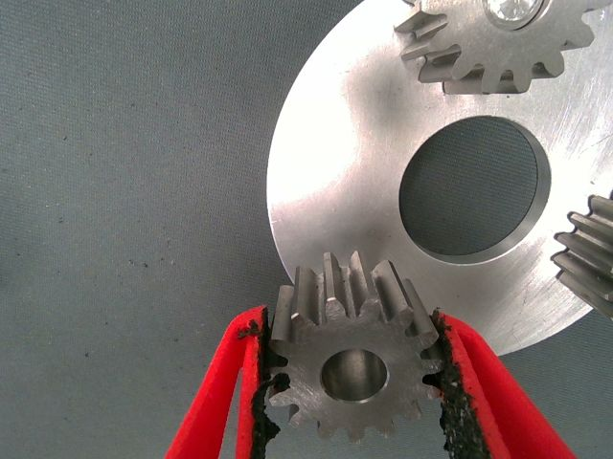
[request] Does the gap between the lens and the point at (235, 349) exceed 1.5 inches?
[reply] yes
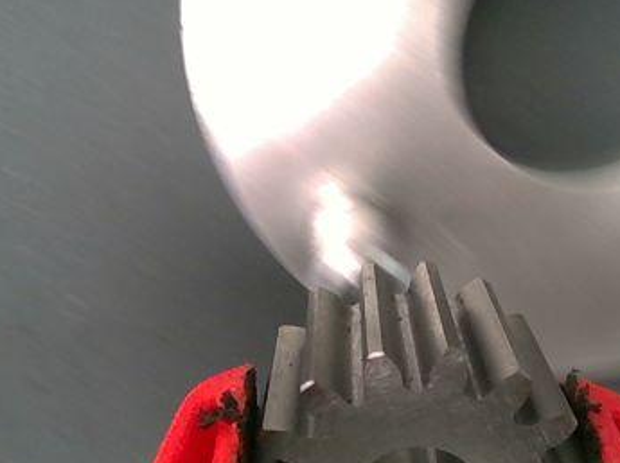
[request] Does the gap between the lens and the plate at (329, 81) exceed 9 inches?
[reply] no
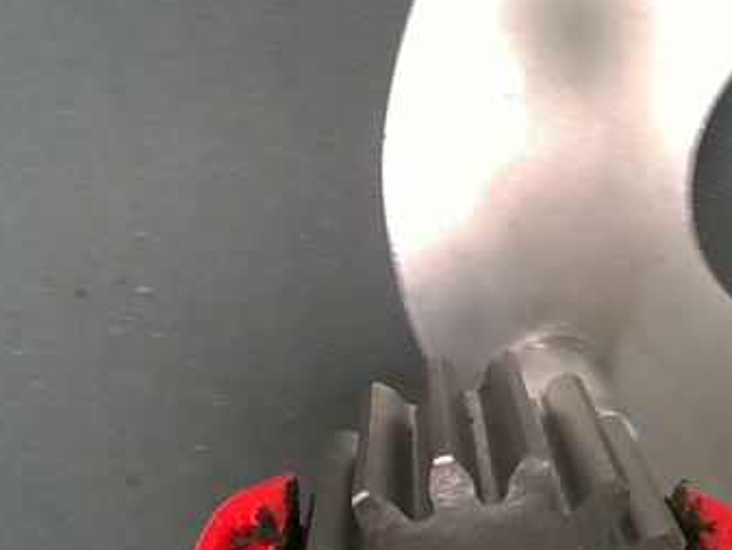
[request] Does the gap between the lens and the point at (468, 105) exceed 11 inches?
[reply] no
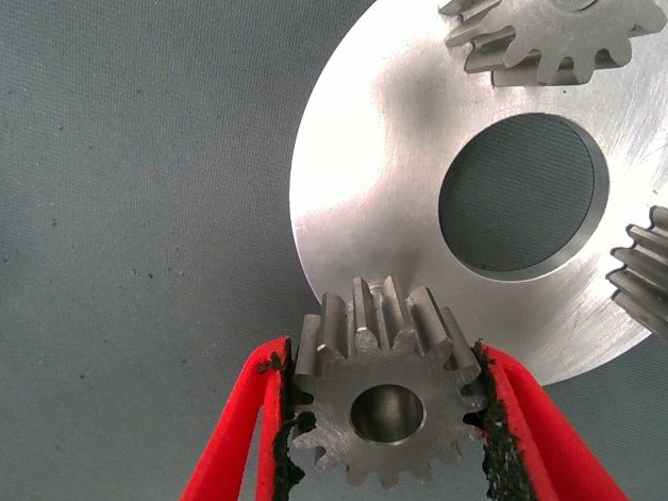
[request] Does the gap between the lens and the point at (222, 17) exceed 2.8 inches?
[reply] yes
